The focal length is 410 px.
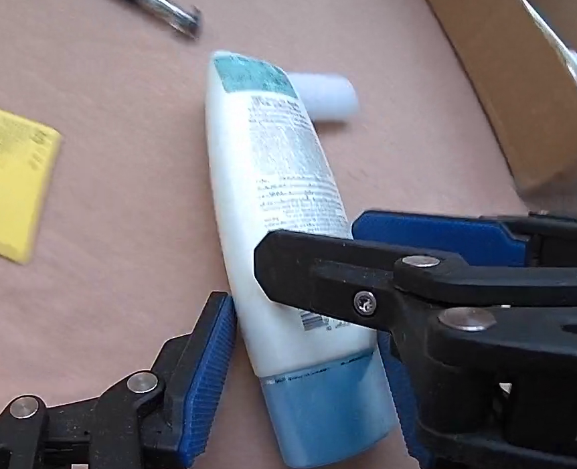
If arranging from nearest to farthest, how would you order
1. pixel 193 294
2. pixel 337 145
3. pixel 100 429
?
pixel 100 429 → pixel 193 294 → pixel 337 145

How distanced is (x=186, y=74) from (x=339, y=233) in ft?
0.308

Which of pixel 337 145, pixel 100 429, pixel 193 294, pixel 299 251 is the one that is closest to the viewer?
pixel 100 429

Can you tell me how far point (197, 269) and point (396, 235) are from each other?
0.068 meters

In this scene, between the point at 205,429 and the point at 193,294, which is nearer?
the point at 205,429

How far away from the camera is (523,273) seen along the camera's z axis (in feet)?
0.197

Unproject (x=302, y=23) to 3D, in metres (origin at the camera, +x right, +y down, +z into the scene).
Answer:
(0.006, -0.109, 0.193)

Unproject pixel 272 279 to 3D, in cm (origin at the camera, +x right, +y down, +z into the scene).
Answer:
(-0.4, 1.1, 10.5)

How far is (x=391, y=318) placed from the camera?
2.97 inches

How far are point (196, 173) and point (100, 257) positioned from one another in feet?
0.153

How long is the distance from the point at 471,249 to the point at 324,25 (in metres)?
0.144

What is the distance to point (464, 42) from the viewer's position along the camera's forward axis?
0.220 m

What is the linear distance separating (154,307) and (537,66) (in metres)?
0.210

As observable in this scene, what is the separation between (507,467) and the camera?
40mm

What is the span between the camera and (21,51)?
13.6 centimetres

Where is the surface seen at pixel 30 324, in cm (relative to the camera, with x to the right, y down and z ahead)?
(-8.2, 3.0, 11.1)

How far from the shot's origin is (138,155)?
5.59 inches

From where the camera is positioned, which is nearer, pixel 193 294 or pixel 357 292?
pixel 357 292

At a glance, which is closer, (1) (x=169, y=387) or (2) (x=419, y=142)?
(1) (x=169, y=387)

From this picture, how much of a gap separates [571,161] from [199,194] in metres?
0.177

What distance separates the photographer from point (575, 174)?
18.2 cm

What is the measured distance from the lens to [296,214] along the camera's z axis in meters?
0.122

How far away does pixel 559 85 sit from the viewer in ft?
0.538
